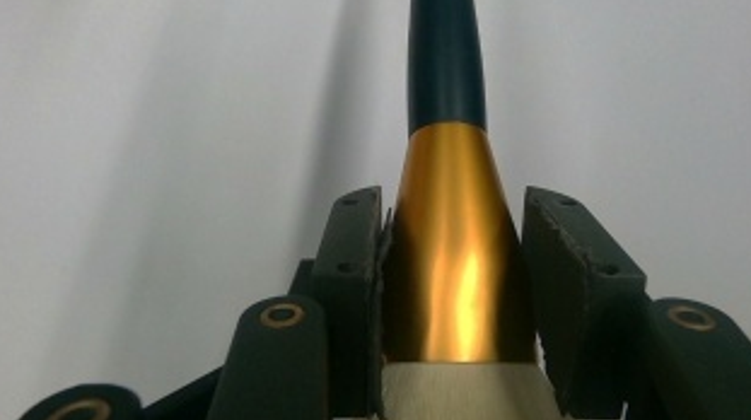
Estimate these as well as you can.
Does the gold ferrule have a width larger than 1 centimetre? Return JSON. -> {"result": true}
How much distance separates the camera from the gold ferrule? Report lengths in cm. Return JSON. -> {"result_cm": 7.7}
